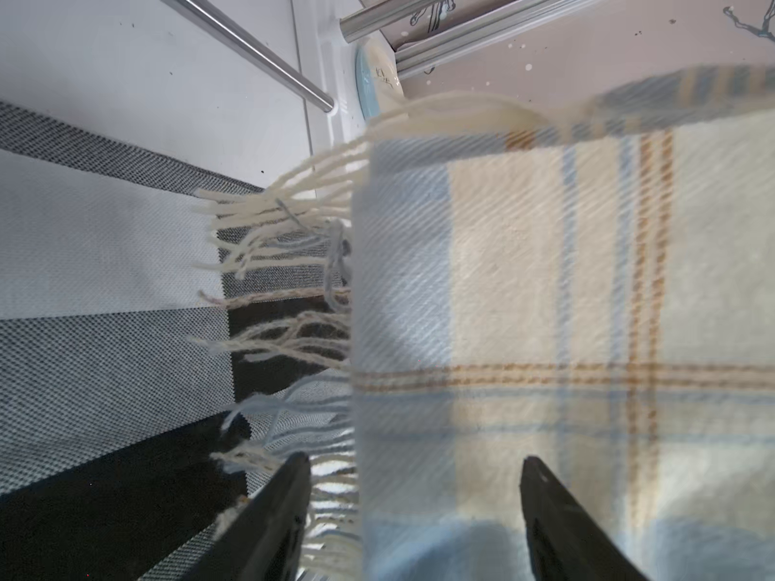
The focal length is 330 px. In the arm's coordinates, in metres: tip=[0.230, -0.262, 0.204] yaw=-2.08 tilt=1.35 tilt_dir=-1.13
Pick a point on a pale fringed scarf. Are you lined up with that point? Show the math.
Pale fringed scarf: at (613, 271)
Going straight down, the gripper lands at: (60, 462)
Gap right in the picture ~ -0.001 m
Gap up in the picture ~ 0.049 m
Picture right, in the arm's axes = (cos(yaw), sin(yaw)) = (cos(-2.08), sin(-2.08)) = (-0.487, -0.873)
Picture up, in the arm's axes = (-sin(yaw), cos(yaw)) = (0.873, -0.487)
Move = gap right * picture right + gap up * picture up = -0.001 * (-0.487, -0.873) + 0.049 * (0.873, -0.487) = (0.043, -0.023) m
New position = tip + move = (0.230, -0.262) + (0.043, -0.023) = (0.273, -0.285) m
Distance to move = sqrt(0.043**2 + (-0.023)**2) = 0.049 m
Lined up (within 0.02 m)? 0.049 >= 0.02, so no
